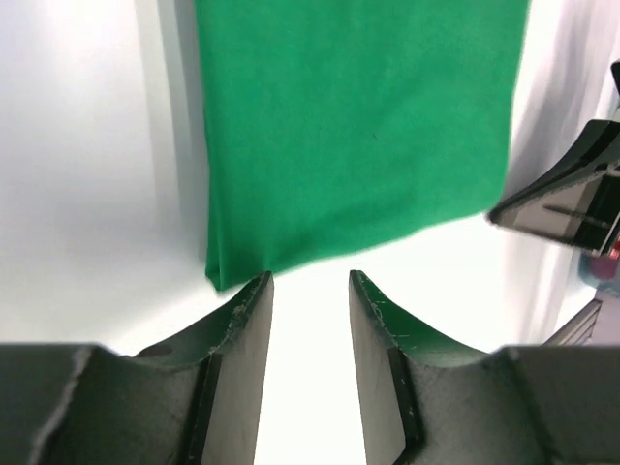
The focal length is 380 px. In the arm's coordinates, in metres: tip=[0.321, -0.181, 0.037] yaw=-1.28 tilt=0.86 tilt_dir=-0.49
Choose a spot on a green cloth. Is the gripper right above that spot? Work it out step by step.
Green cloth: pixel (358, 113)
Going straight down, the gripper lands at: (278, 260)
Offset right in the image ~ 0.044 m
Offset up in the image ~ 0.060 m
Image right, in the arm's axes = (cos(yaw), sin(yaw)) = (cos(-1.28), sin(-1.28)) = (0.287, -0.958)
Image up, in the arm's axes = (-sin(yaw), cos(yaw)) = (0.958, 0.287)
Move = offset right * image right + offset up * image up = 0.044 * (0.287, -0.958) + 0.060 * (0.958, 0.287) = (0.070, -0.025) m
Target = tip + move = (0.321, -0.181) + (0.070, -0.025) = (0.391, -0.206) m
Distance to move = sqrt(0.070**2 + (-0.025)**2) = 0.074 m
Lined up (within 0.02 m)? 0.074 >= 0.02, so no
